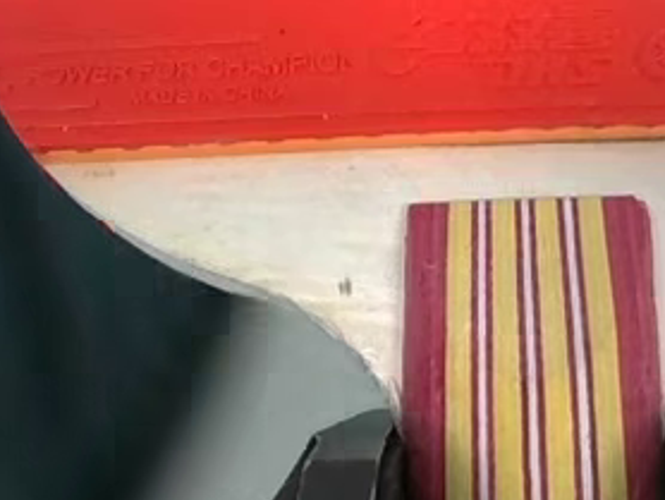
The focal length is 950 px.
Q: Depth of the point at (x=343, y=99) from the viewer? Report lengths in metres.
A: It's about 0.108 metres away.
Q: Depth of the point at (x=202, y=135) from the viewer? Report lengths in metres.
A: It's about 0.109 metres away.
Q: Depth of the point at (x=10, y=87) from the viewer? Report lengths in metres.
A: It's about 0.114 metres away.
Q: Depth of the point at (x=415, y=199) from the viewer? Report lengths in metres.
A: It's about 0.102 metres away.
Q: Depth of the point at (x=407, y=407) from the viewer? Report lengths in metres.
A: It's about 0.089 metres away.
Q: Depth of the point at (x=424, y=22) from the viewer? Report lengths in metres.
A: It's about 0.108 metres away.
